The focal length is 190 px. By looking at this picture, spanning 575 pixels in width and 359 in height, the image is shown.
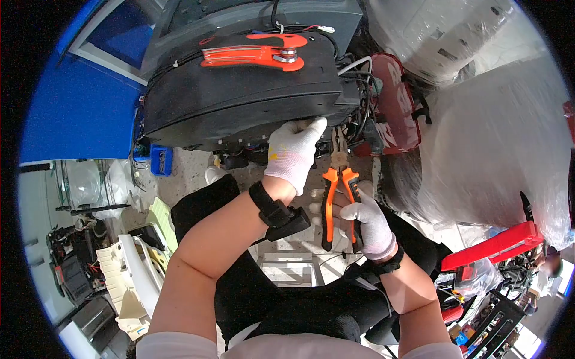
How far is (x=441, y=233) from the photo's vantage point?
34.19 inches

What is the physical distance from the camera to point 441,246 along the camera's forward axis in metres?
0.414

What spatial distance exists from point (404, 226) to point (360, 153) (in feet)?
1.430

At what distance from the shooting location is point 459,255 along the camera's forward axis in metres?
0.316

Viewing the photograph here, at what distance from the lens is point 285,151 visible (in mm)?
233

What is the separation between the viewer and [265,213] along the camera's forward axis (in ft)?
0.770

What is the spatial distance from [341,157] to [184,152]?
2.561 feet

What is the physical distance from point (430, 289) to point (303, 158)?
1.162ft

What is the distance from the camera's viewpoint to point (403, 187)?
62.6cm

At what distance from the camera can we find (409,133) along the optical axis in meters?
0.491

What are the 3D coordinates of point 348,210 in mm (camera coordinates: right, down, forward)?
(68, 30, 257)

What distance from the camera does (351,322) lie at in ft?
1.147

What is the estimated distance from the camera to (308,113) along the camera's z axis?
257mm

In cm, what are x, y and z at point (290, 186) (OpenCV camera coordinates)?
(-1.4, -0.4, 23.7)

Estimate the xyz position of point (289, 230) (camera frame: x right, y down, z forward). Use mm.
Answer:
(-17, 63, 277)

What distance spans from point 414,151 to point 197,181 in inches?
34.91
